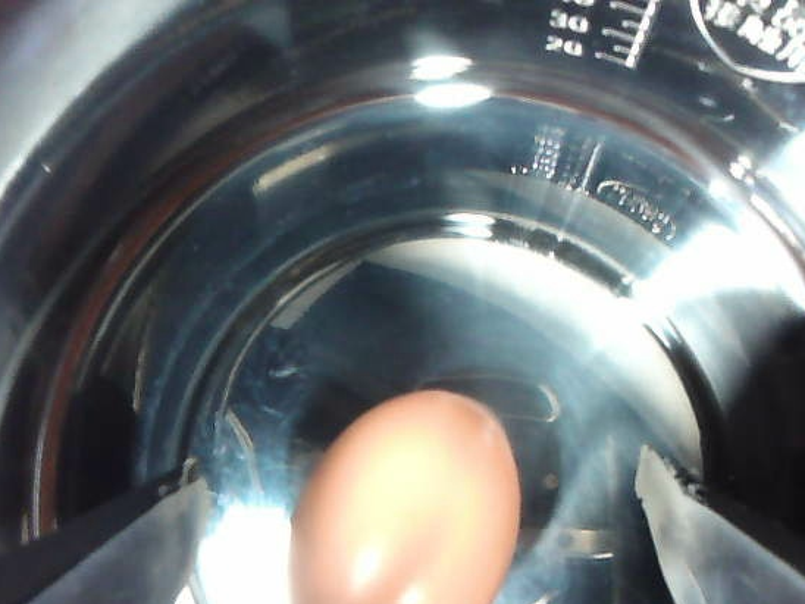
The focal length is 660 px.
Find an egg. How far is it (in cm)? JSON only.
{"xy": [404, 531], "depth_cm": 11.0}
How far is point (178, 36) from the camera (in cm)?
11.1
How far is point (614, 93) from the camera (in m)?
0.133
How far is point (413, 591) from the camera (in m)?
0.109
